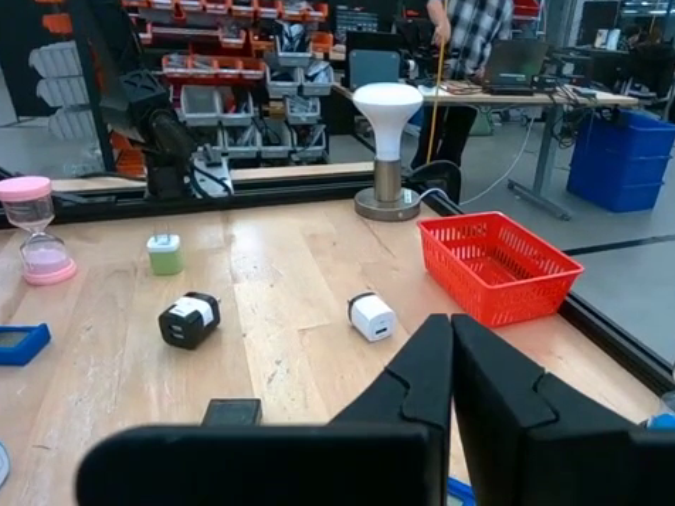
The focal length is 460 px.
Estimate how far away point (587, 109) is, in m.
2.698
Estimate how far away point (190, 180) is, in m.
0.644
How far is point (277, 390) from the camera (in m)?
0.349
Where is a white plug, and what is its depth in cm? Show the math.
Pixel: (370, 315)
Endpoints: (352, 298), (389, 335)
Size in pixels = √((389 − 352)² + (335 − 298)²) = 52 px
Real size ≈ 4.7 cm
Depth = focal length × real size / size in pixels = 460 × 4.7 / 52 = 41.6 cm
